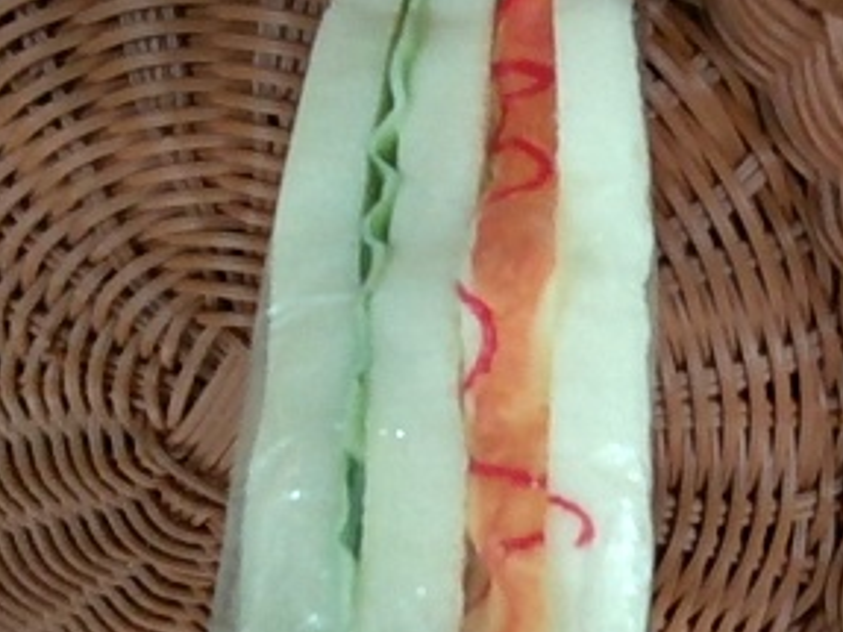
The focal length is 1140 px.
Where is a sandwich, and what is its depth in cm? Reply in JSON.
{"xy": [450, 521], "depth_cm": 13.3}
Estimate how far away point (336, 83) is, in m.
0.165
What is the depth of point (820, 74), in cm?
16.3
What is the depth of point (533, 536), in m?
0.132
